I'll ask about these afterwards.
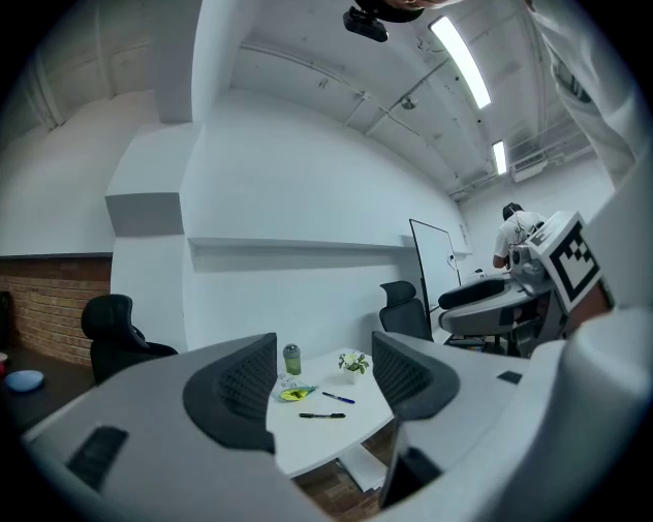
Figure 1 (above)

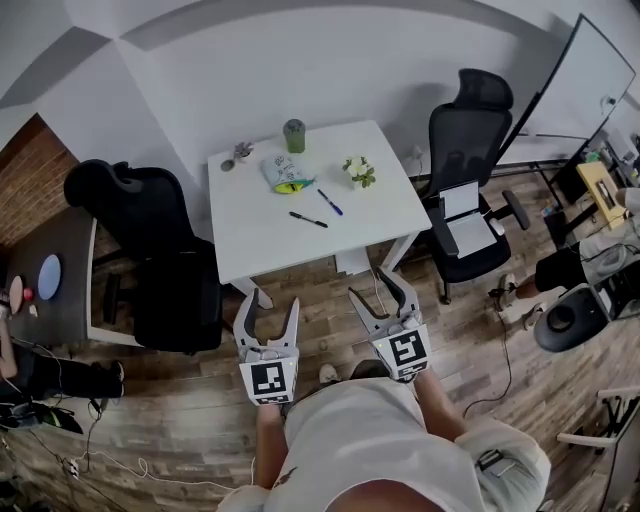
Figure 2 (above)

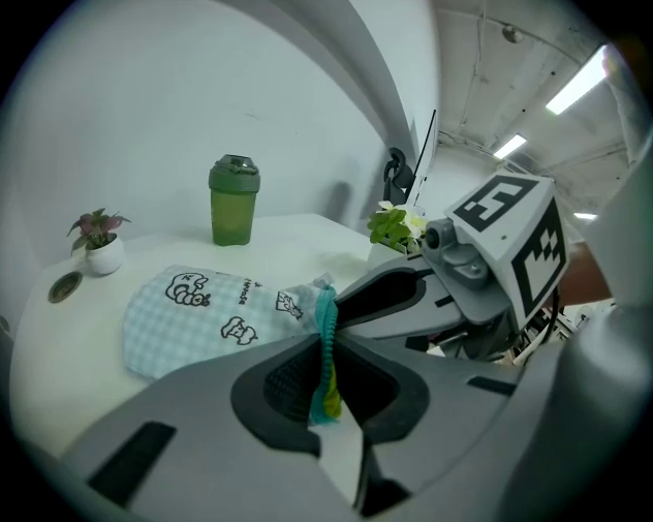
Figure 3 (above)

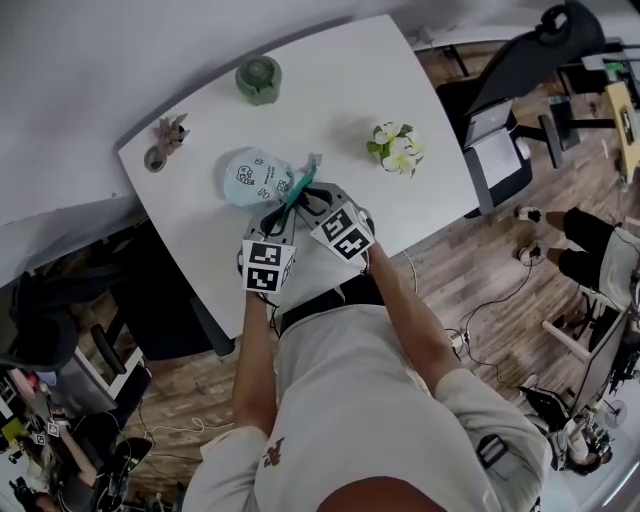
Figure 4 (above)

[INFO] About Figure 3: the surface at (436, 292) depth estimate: 9.3 centimetres
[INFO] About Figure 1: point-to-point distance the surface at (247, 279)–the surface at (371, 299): 100.2 centimetres
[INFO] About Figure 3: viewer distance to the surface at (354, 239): 49.3 centimetres
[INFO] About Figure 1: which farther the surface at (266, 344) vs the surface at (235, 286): The surface at (235, 286)
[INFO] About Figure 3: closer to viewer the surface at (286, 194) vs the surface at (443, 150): The surface at (286, 194)
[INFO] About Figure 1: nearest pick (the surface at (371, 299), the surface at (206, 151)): The surface at (206, 151)
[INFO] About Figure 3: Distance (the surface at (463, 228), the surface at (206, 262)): 30.3 centimetres
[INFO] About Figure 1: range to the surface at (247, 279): 86.7 centimetres
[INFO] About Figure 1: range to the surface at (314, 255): 113.5 centimetres
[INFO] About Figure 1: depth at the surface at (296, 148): 108.8 centimetres
